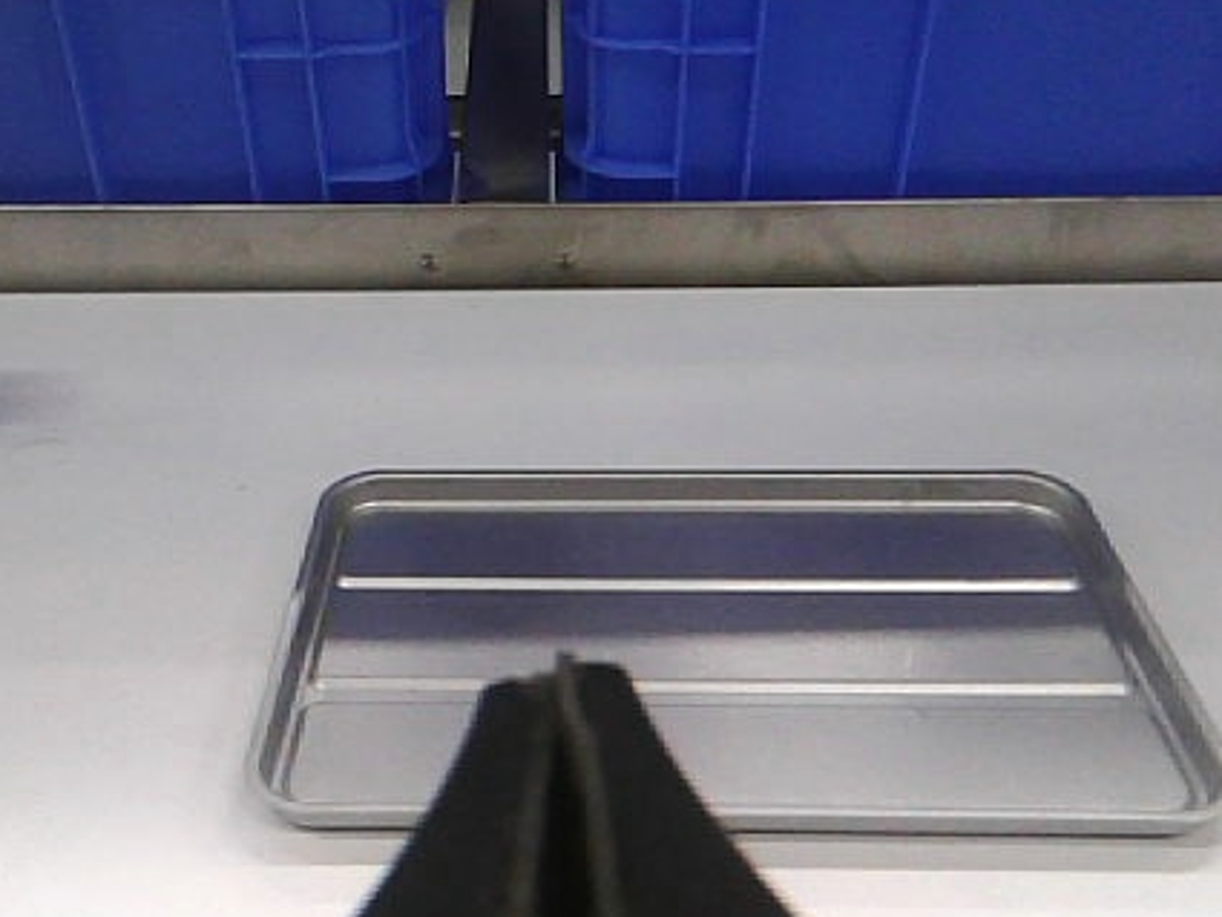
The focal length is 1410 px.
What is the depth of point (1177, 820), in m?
0.332
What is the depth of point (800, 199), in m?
0.591
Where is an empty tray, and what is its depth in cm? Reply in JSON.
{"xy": [743, 648], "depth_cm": 39.3}
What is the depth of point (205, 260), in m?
0.601
